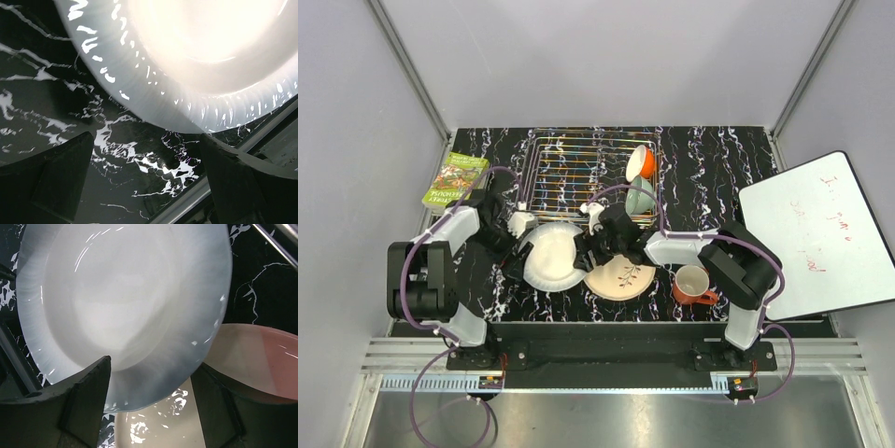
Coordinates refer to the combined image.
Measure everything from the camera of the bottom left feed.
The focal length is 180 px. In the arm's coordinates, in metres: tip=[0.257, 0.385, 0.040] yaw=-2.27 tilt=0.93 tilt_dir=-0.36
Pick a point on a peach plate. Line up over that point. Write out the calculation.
Peach plate: pixel (242, 355)
Where the gripper would land: (148, 361)
Error right in the image ≈ 0.069 m
Error up in the image ≈ 0.006 m
Image right, in the arm's axes = (cos(yaw), sin(yaw)) = (cos(-2.27), sin(-2.27)) = (-0.644, -0.765)
Image up, in the arm's axes = (-sin(yaw), cos(yaw)) = (0.765, -0.644)
Move = error right · image right + error up · image up = 0.069 · (-0.644, -0.765) + 0.006 · (0.765, -0.644) = (-0.040, -0.057) m
Target = tip + move = (0.257, 0.385) + (-0.040, -0.057) = (0.217, 0.328) m
Distance to move = √((-0.040)² + (-0.057)²) = 0.070 m
Already lined up (within 0.02 m)? 0.070 ≥ 0.02, so no
